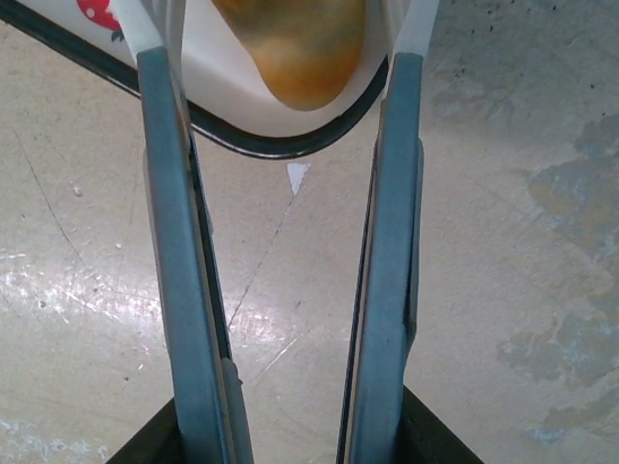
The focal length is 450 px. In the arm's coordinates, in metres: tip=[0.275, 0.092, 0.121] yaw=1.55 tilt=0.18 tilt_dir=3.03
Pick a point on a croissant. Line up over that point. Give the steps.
Croissant: pixel (300, 31)
Where the gripper would land: (289, 251)
Gap right in the image ≈ 0.005 m
Gap up in the image ≈ 0.087 m
Image right, in the arm's axes = (cos(yaw), sin(yaw)) = (cos(1.55), sin(1.55)) = (0.021, 1.000)
Image up, in the arm's axes = (-sin(yaw), cos(yaw)) = (-1.000, 0.021)
Move = gap right × image right + gap up × image up = 0.005 × (0.021, 1.000) + 0.087 × (-1.000, 0.021) = (-0.087, 0.007) m
Target = tip + move = (0.275, 0.092) + (-0.087, 0.007) = (0.188, 0.099) m
Length of the move = √((-0.087)² + 0.007²) = 0.087 m
Lined up already (within 0.02 m)? 0.087 ≥ 0.02, so no
